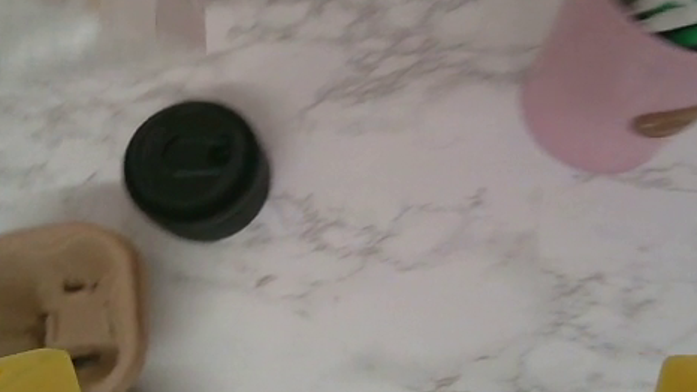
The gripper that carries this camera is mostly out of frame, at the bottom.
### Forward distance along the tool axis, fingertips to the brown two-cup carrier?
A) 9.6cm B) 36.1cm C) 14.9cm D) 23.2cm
D

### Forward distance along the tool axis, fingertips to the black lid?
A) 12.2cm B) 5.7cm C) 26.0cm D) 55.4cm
C

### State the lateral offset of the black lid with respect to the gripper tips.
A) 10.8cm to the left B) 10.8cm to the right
A

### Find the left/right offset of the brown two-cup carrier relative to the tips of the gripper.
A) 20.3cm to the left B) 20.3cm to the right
A

